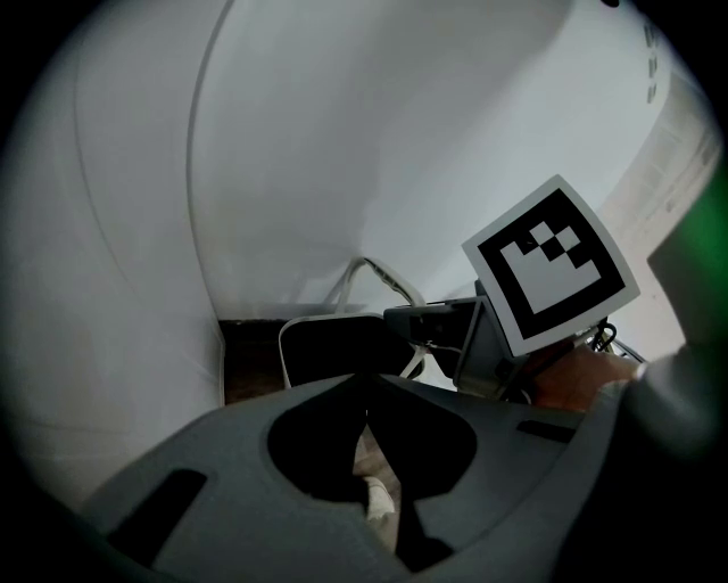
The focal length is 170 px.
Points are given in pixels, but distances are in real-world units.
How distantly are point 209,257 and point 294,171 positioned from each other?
0.16 m

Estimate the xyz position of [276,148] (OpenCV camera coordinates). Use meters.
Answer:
(-0.080, -0.131, 0.121)

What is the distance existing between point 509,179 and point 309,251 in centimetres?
35.5

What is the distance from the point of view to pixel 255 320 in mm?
336

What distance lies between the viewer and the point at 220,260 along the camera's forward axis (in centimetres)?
19.3

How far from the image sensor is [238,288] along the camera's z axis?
0.814 feet

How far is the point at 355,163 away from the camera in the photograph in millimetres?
157

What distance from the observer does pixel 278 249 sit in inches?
8.59

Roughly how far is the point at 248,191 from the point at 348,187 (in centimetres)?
10.9

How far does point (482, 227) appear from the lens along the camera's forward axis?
0.30 meters

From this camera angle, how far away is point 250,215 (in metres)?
0.17

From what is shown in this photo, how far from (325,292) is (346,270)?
0.07m

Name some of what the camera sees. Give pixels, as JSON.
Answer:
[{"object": "container", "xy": [330, 353]}]

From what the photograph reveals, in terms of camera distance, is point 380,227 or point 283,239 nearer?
point 283,239

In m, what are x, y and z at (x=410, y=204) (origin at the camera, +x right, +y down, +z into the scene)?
(0.064, -0.121, 0.221)

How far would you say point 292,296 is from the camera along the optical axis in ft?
1.03

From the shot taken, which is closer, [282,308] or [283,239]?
[283,239]

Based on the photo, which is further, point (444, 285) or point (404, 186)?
point (444, 285)
